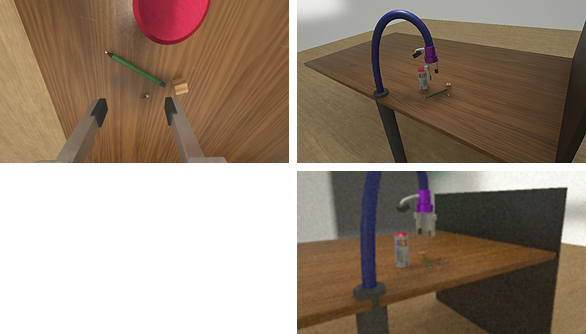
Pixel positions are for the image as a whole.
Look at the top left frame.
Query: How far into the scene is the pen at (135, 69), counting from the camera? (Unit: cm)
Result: 22.7 cm
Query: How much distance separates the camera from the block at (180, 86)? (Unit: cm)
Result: 23.3 cm
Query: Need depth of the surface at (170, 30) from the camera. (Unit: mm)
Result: 78 mm
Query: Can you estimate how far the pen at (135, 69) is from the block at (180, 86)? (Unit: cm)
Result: 10.0 cm
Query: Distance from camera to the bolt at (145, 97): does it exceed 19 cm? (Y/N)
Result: Y
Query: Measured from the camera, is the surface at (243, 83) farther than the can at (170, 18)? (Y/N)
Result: Y
